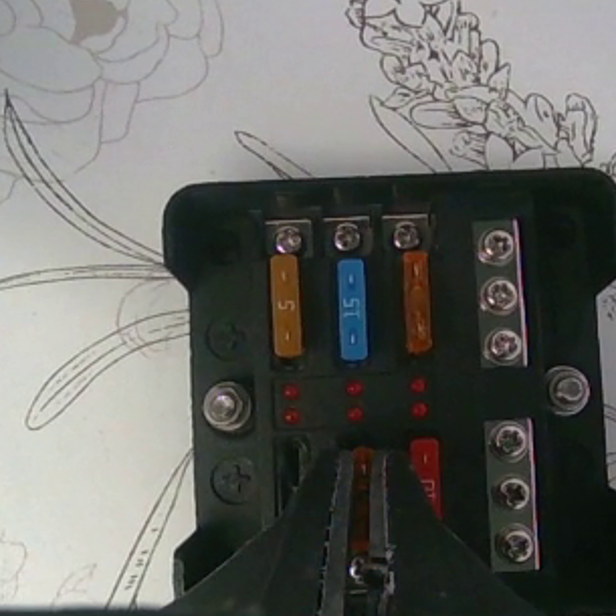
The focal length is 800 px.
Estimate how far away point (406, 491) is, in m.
0.119
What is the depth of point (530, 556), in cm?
15.1
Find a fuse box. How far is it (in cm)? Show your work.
Position in the image: (394, 390)
Endpoints: (192, 406), (602, 391)
Size in pixels = sqrt((602 - 192)**2 + (406 - 391)**2) = 410 px
Real size ~ 8.1 cm
Distance from the camera = focal length * real size / size in pixels = 800 * 8.1 / 410 = 15.8 cm
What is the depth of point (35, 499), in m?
0.180
